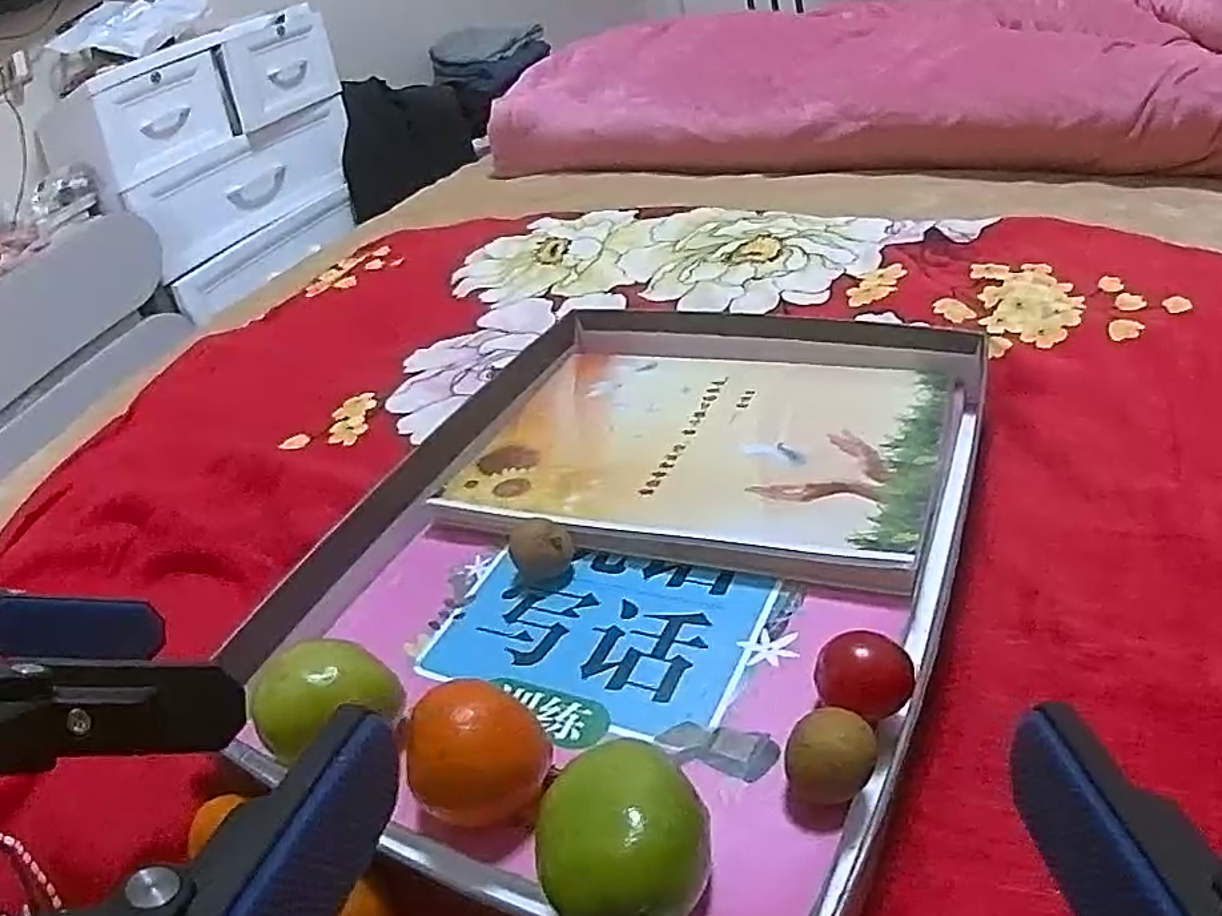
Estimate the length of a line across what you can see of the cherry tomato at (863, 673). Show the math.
Physical size ~ 2.9 cm
Opposite edges: (817, 656), (912, 692)
Size in the image = sqrt((912 - 817)**2 + (692 - 656)**2) = 102 px
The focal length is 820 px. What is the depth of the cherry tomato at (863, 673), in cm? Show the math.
Depth = focal length * physical size / size in the image = 820 * 2.9 / 102 = 23.3 cm
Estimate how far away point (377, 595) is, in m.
0.312
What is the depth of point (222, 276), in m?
1.286
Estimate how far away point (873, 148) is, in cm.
68.3
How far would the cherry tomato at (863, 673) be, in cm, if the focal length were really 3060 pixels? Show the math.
Depth = focal length * physical size / size in the image = 3060 * 2.9 / 102 = 87.0 cm
